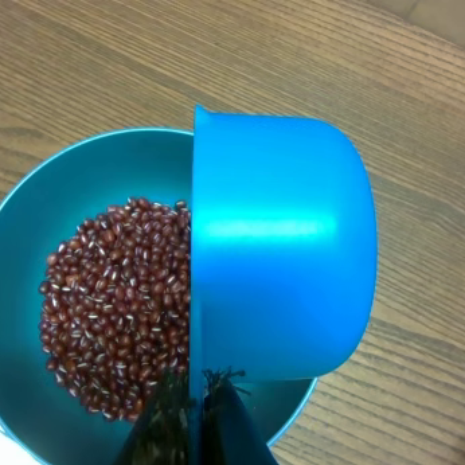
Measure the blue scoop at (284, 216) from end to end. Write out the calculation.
True size ≈ 6.9 cm
Endpoints: (282, 380), (286, 117)
Size in pixels = √((286 − 282)² + (380 − 117)²) = 263 px
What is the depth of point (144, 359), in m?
0.234
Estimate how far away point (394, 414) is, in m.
0.293
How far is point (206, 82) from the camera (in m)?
0.350
